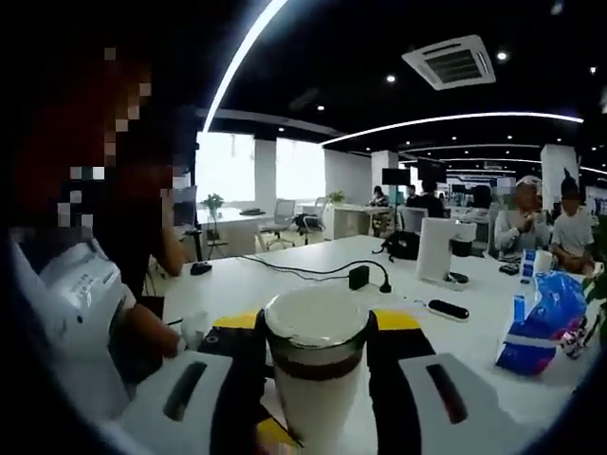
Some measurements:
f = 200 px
What is the distance between the camera and the dark remote seen at column 448, row 308?
a. 391 mm
b. 219 mm
a
Given the lid seen at column 316, row 318 and pixel column 343, row 87, return the one farther from the camera.
a. the lid seen at column 316, row 318
b. pixel column 343, row 87
b
Tell me the distance from the viewpoint to pixel column 216, row 82.
a. 2399 mm
b. 19985 mm
c. 9858 mm
d. 4863 mm
a
I want to know how far pixel column 333, row 256 is from the camera.
a. 101 mm
b. 917 mm
c. 211 mm
d. 440 mm
b
Is pixel column 209, row 130 more distant from the camera than 2000 mm?
a. No
b. Yes
b
Which is at less depth: pixel column 228, row 94 or pixel column 411, row 238?
a. pixel column 411, row 238
b. pixel column 228, row 94
a
What depth would a depth sensor at the camera report for pixel column 263, row 255?
a. 270 mm
b. 919 mm
c. 1696 mm
d. 498 mm
b
What is the direct line distance between the lid seen at column 316, row 318 and the dark remote seen at column 448, row 308?
a. 479 mm
b. 147 mm
c. 265 mm
a
